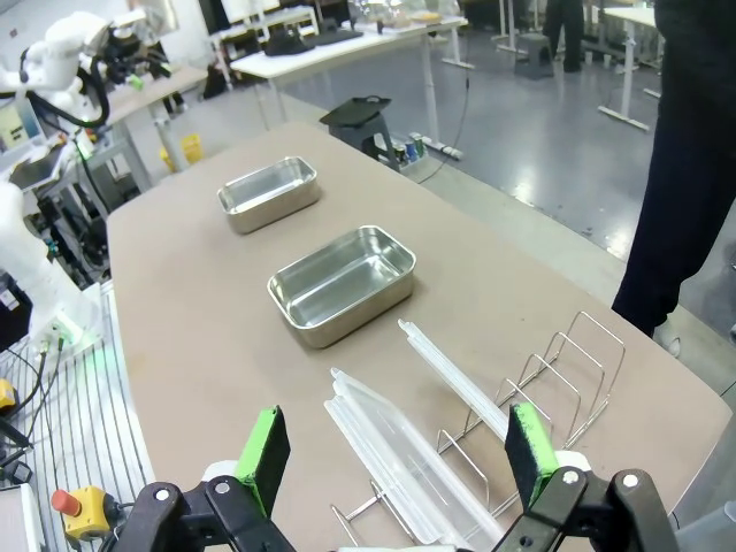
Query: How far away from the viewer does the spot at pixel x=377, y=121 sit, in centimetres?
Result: 229.6
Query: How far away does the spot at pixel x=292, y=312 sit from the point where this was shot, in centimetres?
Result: 57.8
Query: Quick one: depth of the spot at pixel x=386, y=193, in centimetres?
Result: 75.8
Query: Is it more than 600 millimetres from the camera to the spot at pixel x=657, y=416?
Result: no
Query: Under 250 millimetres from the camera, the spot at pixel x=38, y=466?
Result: no
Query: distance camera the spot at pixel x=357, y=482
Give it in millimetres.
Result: 401
